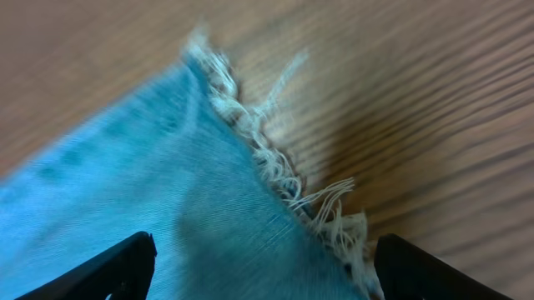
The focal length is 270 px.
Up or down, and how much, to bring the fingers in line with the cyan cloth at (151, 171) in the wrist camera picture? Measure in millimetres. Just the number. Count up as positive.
13
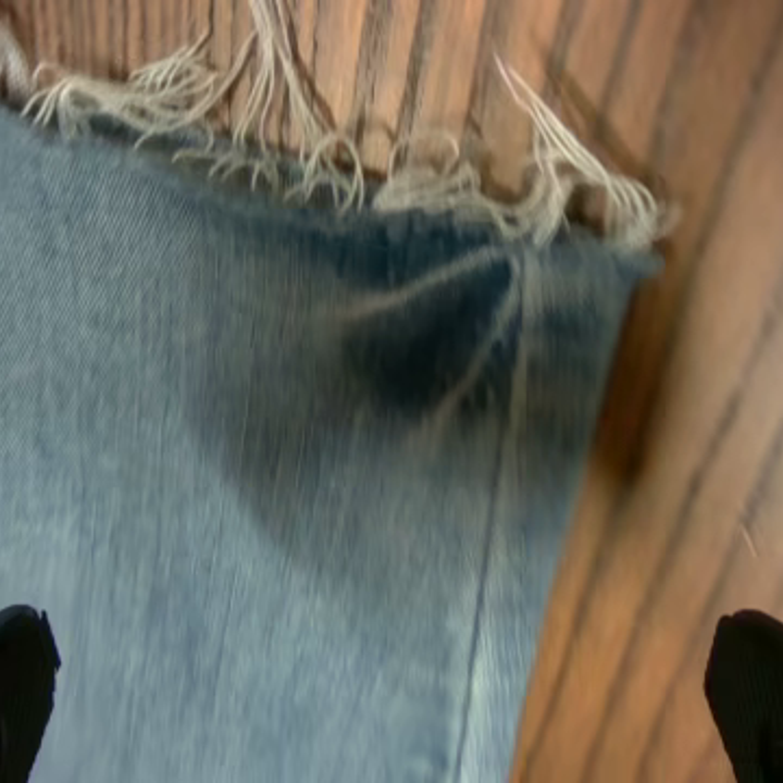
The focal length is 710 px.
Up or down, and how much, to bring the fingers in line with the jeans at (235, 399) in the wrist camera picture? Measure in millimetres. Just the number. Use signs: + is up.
15
